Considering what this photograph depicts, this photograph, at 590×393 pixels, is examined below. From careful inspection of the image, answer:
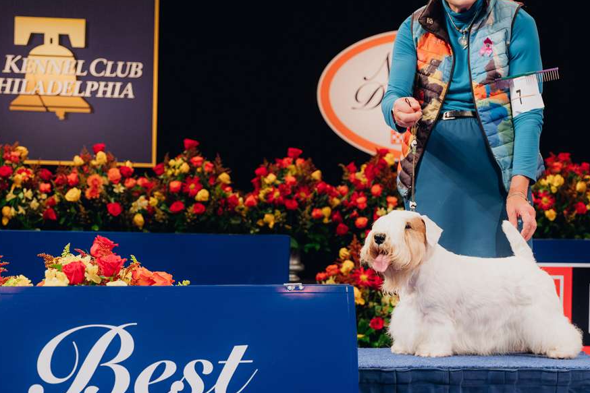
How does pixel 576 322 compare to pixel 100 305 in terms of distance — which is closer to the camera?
pixel 100 305

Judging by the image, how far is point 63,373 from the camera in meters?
2.25

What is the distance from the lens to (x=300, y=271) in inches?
198

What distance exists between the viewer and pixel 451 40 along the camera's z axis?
309 centimetres

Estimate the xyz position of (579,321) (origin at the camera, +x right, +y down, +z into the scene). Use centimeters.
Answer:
(145, 63, 489)

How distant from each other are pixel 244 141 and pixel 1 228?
6.46 feet

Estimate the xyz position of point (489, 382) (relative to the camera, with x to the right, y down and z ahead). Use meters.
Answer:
(0.53, 0.51, 2.65)

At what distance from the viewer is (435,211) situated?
3088mm

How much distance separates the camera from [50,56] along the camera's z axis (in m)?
6.38

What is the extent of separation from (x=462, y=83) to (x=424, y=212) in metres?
0.42

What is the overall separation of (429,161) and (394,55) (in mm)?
383

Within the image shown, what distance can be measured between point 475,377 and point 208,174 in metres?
2.55

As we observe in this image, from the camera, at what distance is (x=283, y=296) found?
97.7 inches

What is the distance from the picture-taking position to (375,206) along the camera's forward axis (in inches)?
198

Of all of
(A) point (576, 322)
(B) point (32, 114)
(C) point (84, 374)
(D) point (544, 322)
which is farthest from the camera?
(B) point (32, 114)

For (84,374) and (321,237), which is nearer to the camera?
(84,374)

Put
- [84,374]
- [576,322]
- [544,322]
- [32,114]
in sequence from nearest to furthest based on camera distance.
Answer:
[84,374] → [544,322] → [576,322] → [32,114]

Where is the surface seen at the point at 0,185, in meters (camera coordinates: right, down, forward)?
(-1.38, -0.05, 4.72)

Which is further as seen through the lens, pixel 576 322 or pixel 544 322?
pixel 576 322

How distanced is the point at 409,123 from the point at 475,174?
0.30m

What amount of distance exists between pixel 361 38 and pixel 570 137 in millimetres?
1564

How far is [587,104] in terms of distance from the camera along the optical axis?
259 inches

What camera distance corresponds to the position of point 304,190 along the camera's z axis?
16.4ft
